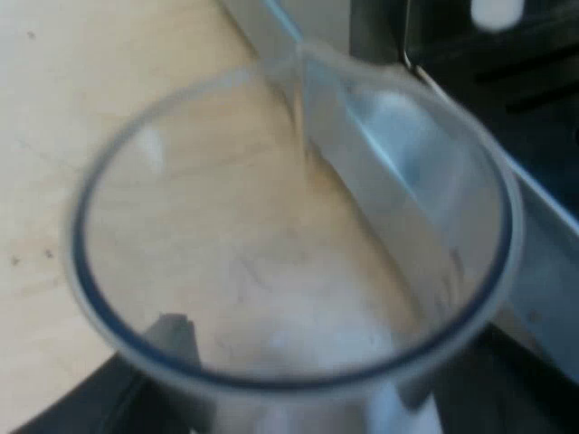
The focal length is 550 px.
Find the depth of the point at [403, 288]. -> ~18.7 cm
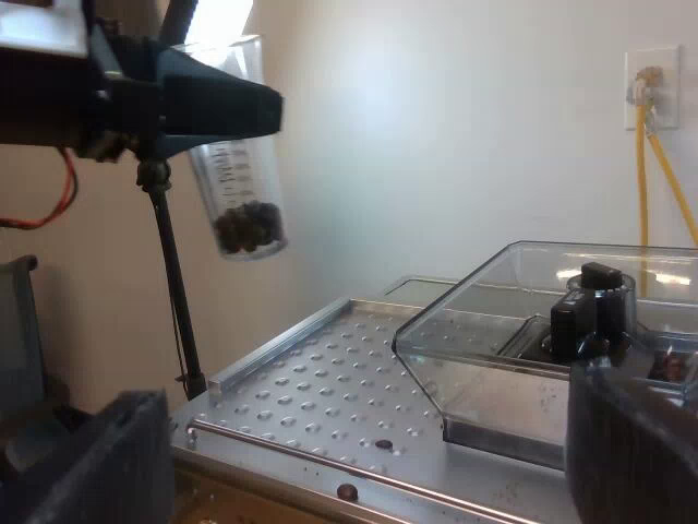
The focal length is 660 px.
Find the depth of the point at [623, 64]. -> ~102.0 cm
